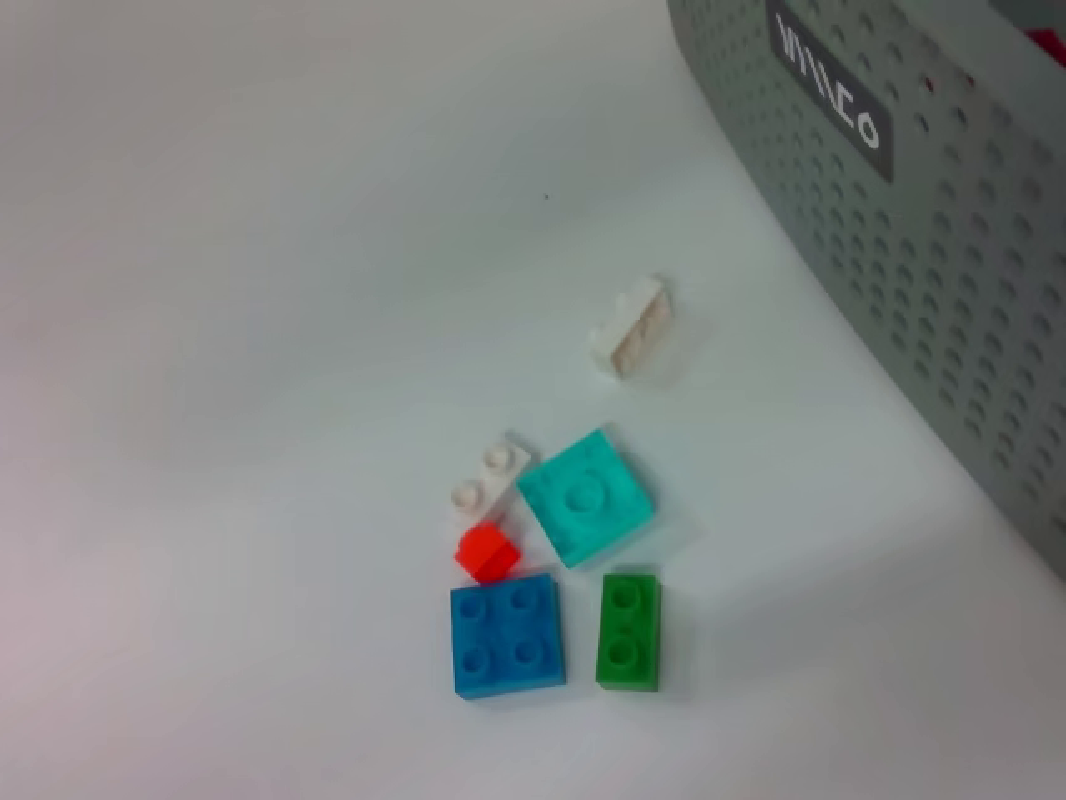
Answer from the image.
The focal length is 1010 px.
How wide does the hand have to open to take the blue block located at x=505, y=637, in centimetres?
3.2 cm
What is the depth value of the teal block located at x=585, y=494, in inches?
12.1 in
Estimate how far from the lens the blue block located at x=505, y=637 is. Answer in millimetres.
293 mm
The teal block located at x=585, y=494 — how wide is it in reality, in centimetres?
3.3 cm
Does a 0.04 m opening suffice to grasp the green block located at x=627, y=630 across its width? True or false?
true
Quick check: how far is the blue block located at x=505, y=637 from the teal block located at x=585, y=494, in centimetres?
4.9 cm
